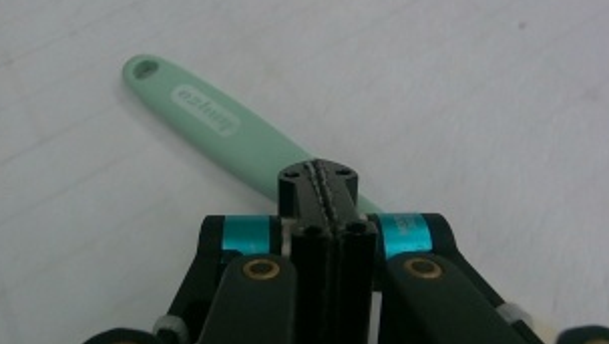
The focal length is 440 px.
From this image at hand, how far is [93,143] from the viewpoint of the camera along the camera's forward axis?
6.42 inches

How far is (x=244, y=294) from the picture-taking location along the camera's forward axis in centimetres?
5.9

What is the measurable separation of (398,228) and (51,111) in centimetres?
15.3

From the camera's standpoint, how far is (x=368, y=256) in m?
0.080

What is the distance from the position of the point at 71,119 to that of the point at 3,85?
41 mm

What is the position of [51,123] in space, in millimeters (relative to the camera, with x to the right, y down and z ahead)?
(-102, -20, 168)

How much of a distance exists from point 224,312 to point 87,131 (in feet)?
0.453

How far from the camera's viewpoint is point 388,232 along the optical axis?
85mm

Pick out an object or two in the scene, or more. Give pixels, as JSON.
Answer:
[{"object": "mint-green spatula handle", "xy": [216, 123]}]

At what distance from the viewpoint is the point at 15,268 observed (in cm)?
13.9

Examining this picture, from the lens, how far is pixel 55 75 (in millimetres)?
181

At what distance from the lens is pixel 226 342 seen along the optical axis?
5.1 centimetres

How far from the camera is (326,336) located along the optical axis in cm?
8.4

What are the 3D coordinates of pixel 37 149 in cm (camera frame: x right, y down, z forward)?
(-10.5, -0.9, 16.2)
